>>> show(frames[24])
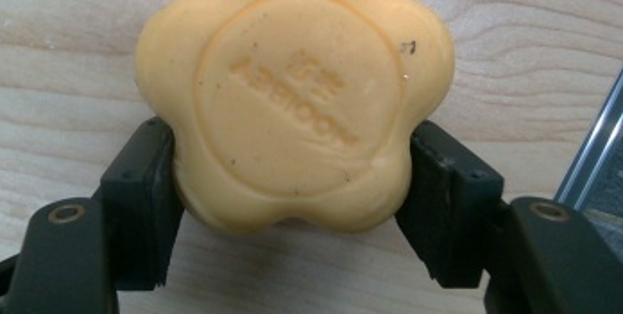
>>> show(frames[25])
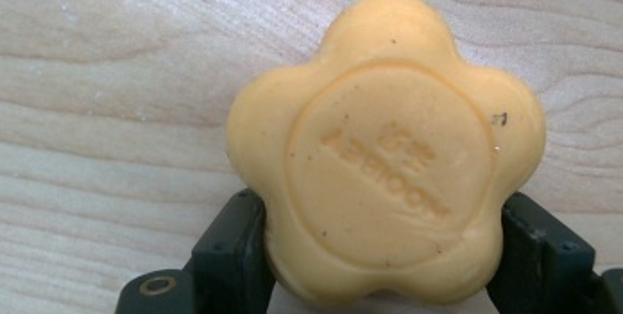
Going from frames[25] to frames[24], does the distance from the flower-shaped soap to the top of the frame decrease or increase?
Decrease
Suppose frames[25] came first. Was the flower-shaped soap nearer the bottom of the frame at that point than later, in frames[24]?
Yes
